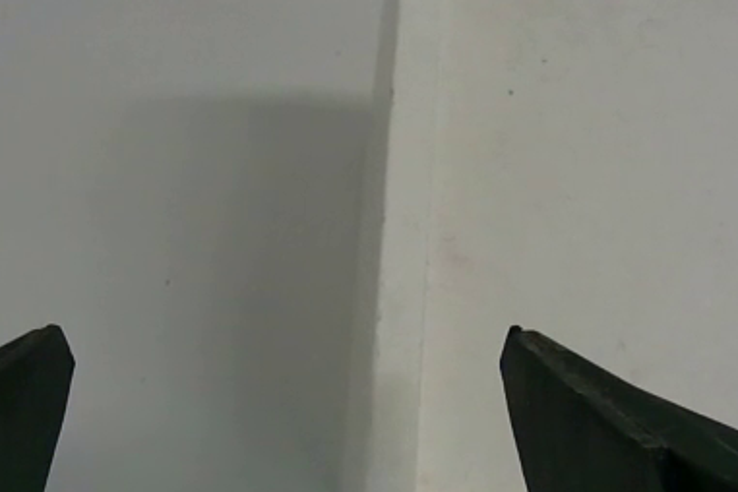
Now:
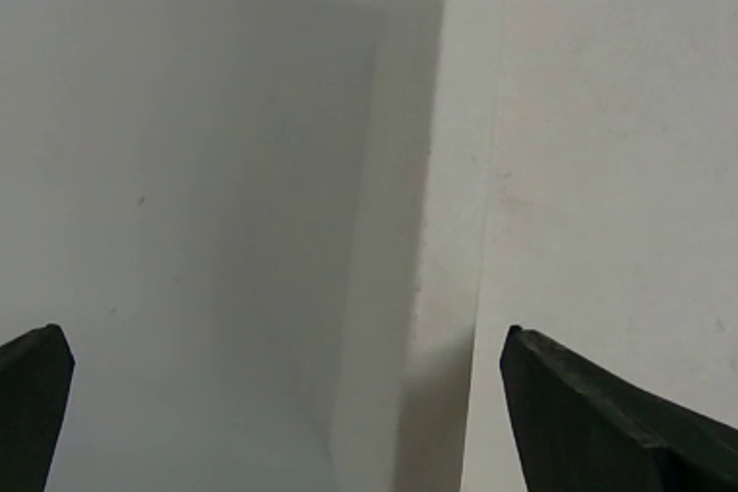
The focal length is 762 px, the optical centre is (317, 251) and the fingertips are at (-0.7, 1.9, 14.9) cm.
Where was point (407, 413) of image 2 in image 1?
[376, 414]
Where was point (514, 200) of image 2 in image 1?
[457, 257]
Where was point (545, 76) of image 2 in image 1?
[477, 163]
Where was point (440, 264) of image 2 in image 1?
[395, 302]
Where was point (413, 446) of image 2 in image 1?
[381, 438]
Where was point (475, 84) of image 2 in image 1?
[415, 172]
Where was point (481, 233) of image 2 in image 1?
[424, 278]
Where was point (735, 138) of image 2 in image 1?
[625, 205]
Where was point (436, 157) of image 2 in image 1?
[389, 225]
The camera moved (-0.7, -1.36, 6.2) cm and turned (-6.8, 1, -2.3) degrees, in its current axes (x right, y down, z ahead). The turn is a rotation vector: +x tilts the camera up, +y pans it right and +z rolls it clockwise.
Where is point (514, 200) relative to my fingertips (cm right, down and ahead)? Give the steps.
Same point in image 1: (457, 257)
Lens distortion: small
With the camera's turn undone = (457, 257) rotated by (6.8, -1, 2.3) degrees = (446, 172)
Disparity in x = 446 - 514 = -68 px
Pixels from centre = 446 - 317 = 129 px
Depth = (focal length * move right - pixels from centre * move ahead) / disparity = (762 * (-0.7) - 129 * 6.2) / (-68) = (-533.4 - 799.8) / (-68) = -1333.2 / (-68) = 19.6 cm
Right of the camera = (x - centre x) * depth / focal length = (514 - 317) * 19.6 / 762 = 5.1 cm
Down from the camera = (y - centre y) * depth / focal length = (200 - 251) * 19.6 / 762 = -1.3 cm
From the fingertips = (right, down, depth) - fingertips = (5.1, -1.3, 19.6) - (-0.7, 1.9, 14.9) = (5.8, -3.2, 4.7) cm
Would closing now pinch that exact spot? no
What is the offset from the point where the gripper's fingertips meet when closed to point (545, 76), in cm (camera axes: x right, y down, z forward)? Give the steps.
Same point in image 1: (477, 163)
Lens distortion: small
With the camera's turn undone = (477, 163) rotated by (6.8, -1, 2.3) degrees = (472, 77)
Disparity in x = 472 - 545 = -73 px
Pixels from centre = 472 - 317 = 155 px
Depth = (focal length * move right - pixels from centre * move ahead) / disparity = (762 * (-0.7) - 155 * 6.2) / (-73) = (-533.4 - 961) / (-73) = -1494.4 / (-73) = 20.5 cm
Right of the camera = (x - centre x) * depth / focal length = (545 - 317) * 20.5 / 762 = 6.1 cm
Down from the camera = (y - centre y) * depth / focal length = (76 - 251) * 20.5 / 762 = -4.7 cm
From the fingertips = (right, down, depth) - fingertips = (6.1, -4.7, 20.5) - (-0.7, 1.9, 14.9) = (6.8, -6.6, 5.6) cm
Would closing now pinch that exact spot? no
